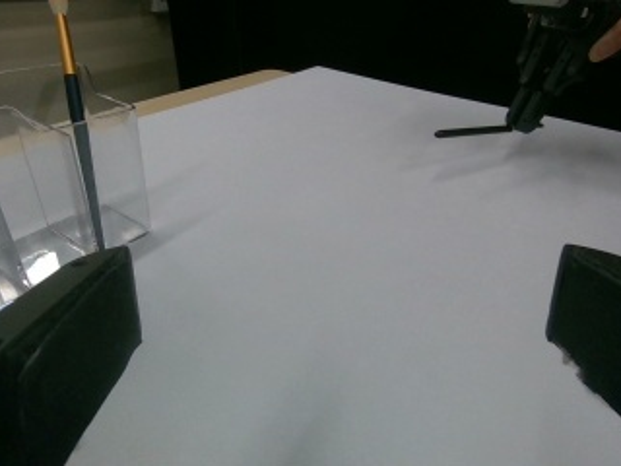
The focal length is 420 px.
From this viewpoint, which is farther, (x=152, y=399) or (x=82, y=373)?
(x=152, y=399)

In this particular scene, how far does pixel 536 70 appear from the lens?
1.379 ft

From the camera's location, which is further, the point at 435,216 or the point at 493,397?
the point at 435,216

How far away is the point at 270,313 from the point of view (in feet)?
0.759

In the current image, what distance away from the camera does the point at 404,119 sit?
528 millimetres

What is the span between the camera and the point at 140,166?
0.255 meters

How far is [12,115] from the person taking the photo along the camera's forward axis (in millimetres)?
185

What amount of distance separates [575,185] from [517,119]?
8.6 centimetres

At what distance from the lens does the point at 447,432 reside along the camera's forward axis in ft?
0.598

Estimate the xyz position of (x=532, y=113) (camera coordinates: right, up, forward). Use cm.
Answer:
(22.0, 11.8, 41.9)

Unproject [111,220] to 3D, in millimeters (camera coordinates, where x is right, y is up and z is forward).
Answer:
(-121, 8, 251)

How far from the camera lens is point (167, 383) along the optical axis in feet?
0.619

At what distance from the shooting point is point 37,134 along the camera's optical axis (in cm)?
19.7

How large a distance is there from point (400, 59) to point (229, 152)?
3.409 feet

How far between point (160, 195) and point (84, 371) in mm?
277

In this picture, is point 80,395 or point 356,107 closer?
point 80,395

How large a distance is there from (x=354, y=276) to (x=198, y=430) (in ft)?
0.427
